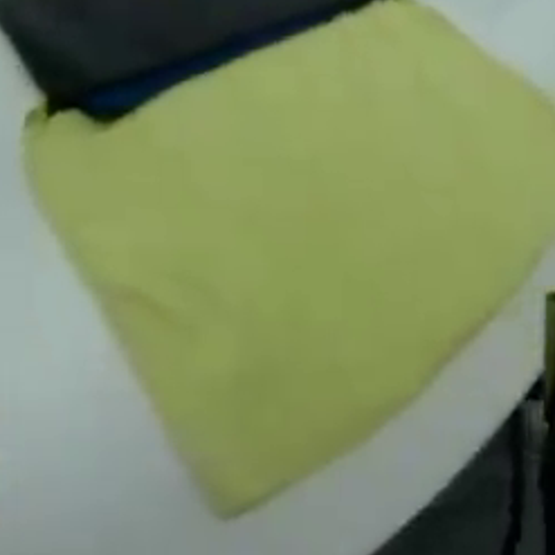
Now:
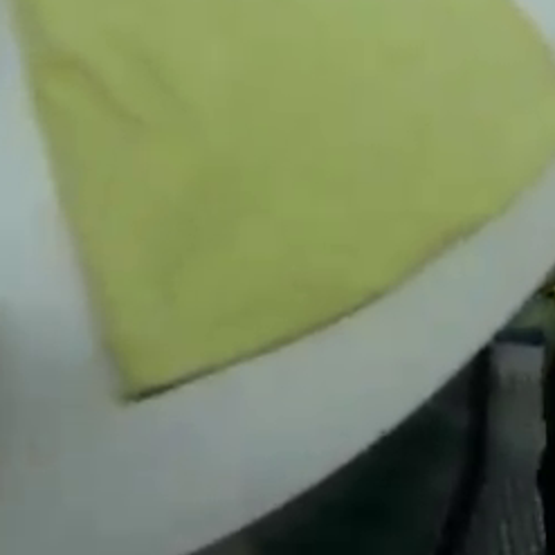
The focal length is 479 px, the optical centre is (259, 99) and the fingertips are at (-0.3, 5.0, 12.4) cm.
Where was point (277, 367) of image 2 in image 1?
[336, 472]
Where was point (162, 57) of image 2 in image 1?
[197, 265]
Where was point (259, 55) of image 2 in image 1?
[274, 234]
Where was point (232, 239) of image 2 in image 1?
[284, 389]
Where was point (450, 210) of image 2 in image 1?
[476, 292]
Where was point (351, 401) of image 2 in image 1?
[400, 483]
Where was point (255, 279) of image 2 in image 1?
[308, 414]
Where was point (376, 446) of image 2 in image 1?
[418, 518]
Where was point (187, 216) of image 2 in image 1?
[246, 383]
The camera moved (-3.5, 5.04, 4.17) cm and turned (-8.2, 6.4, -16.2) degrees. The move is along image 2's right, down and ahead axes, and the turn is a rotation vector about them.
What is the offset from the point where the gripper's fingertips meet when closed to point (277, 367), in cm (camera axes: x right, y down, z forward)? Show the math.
Match in image 1: (336, 472)
Lens distortion: too large to triangulate
Estimated depth ≈ 13.6 cm
Right of the camera ≈ 0.6 cm
Down from the camera ≈ 8.6 cm
From the fingertips = (right, down, depth) - fingertips = (0.6, 8.6, 13.6) - (-0.3, 5.0, 12.4) = (0.9, 3.6, 1.2) cm
Between the fingers? no
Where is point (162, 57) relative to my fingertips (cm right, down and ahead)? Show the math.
Match in image 1: (197, 265)
Lens distortion: too large to triangulate
Estimated depth ≈ 18.3 cm
Right of the camera = (x - centre x) * depth / focal length = (162 - 259) * 18.3 / 479 = -3.7 cm
Down from the camera = (y - centre y) * depth / focal length = (57 - 99) * 18.3 / 479 = -1.6 cm
From the fingertips = (right, down, depth) - fingertips = (-3.7, -1.6, 18.3) - (-0.3, 5.0, 12.4) = (-3.4, -6.6, 5.9) cm
Between the fingers? no
